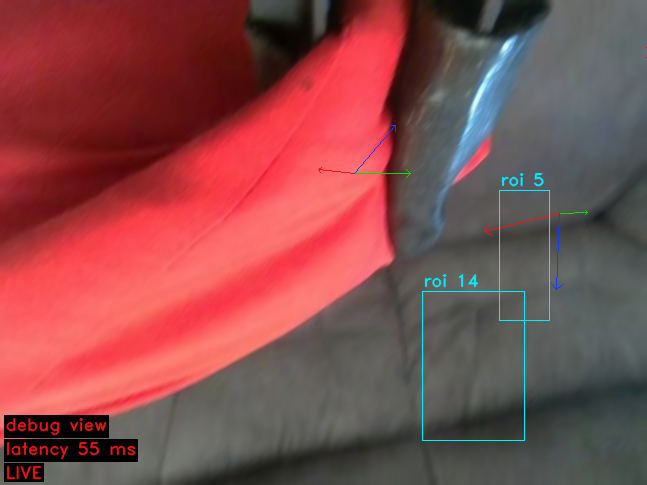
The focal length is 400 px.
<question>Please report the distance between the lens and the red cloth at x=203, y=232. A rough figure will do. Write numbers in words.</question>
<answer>Sixty millimetres.</answer>
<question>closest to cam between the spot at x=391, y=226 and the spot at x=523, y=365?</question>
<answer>The spot at x=391, y=226.</answer>
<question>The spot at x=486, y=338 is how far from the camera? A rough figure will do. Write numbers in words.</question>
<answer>Seven hundred thirty millimetres.</answer>
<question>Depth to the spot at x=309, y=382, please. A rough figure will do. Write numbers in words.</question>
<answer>Seven hundred four millimetres.</answer>
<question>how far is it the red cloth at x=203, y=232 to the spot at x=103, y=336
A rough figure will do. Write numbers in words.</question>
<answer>Thirty millimetres.</answer>
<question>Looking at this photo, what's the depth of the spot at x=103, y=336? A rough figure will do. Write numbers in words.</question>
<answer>Seventy-one millimetres.</answer>
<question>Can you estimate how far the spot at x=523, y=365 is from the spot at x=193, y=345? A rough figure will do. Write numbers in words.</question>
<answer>Seven hundred seventy-two millimetres.</answer>
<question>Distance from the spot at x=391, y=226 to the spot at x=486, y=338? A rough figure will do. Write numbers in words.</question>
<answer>Seven hundred thirty-one millimetres.</answer>
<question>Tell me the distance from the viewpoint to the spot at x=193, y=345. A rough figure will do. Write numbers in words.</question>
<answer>Seventy-eight millimetres.</answer>
